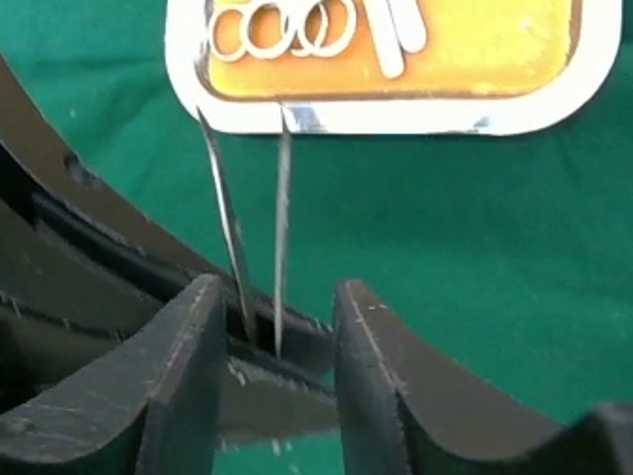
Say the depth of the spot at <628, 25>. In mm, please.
about 265 mm
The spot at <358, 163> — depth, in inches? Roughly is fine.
about 12 in
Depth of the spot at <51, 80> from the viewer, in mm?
about 366 mm
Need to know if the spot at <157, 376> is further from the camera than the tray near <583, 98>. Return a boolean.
false
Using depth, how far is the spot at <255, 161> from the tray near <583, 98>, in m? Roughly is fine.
about 0.14 m
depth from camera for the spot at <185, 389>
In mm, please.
about 91 mm
